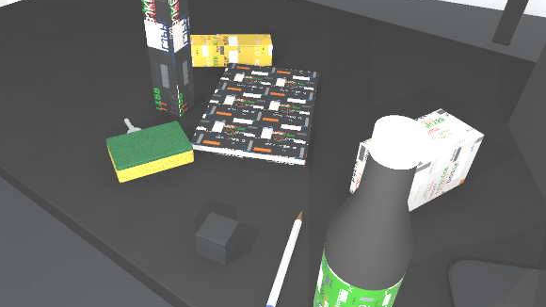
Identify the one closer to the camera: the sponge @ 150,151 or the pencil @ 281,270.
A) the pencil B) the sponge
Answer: A
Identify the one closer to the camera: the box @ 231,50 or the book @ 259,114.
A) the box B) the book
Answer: B
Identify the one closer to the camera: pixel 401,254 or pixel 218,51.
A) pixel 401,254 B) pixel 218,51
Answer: A
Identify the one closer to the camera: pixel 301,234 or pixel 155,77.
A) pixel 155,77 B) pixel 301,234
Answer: B
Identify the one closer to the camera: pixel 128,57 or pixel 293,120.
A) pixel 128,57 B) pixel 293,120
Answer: B
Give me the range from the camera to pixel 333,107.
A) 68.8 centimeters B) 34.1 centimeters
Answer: A
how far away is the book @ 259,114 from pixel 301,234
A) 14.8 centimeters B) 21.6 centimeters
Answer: B
